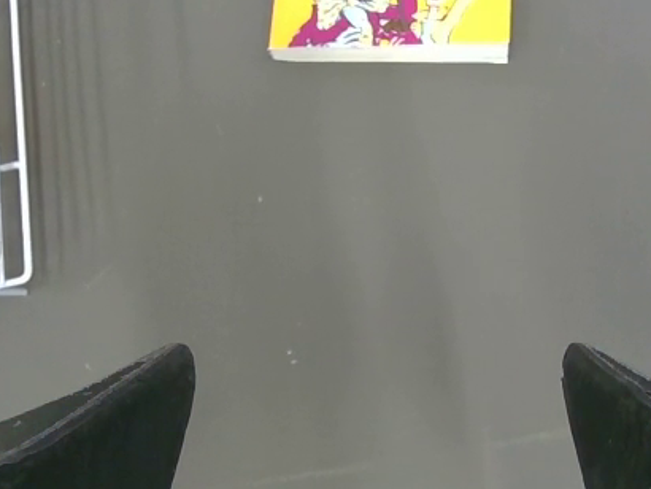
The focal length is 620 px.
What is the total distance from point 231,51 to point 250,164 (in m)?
0.069

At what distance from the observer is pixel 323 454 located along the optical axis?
11.85 inches

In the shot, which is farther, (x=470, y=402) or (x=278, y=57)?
(x=278, y=57)

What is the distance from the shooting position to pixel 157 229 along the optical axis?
34.6 centimetres

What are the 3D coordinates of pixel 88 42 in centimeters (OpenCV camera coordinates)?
(-13.7, -11.7, 38.1)

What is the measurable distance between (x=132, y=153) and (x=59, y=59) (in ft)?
0.254

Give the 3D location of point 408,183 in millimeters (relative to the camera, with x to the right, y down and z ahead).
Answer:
(44, -32, 324)

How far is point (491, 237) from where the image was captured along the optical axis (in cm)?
30.8

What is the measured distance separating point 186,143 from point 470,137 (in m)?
0.155

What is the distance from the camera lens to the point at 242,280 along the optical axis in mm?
330

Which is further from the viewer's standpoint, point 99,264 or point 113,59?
point 113,59

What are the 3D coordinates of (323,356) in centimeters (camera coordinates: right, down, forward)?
(-0.1, 5.6, 31.2)

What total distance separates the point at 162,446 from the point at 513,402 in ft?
0.665

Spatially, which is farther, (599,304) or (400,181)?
(400,181)

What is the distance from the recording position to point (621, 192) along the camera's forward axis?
11.82 inches

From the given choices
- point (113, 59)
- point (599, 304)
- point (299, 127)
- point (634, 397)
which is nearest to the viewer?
point (634, 397)

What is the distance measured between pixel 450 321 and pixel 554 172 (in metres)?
0.094

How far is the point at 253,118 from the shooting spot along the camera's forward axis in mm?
349

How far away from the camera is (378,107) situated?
336 mm

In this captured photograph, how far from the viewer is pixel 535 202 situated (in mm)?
308

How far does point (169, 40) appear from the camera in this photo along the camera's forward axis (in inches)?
14.61

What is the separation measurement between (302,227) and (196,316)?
0.072 meters

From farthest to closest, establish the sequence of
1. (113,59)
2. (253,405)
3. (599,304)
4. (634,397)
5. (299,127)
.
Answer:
(113,59) > (299,127) > (253,405) > (599,304) > (634,397)
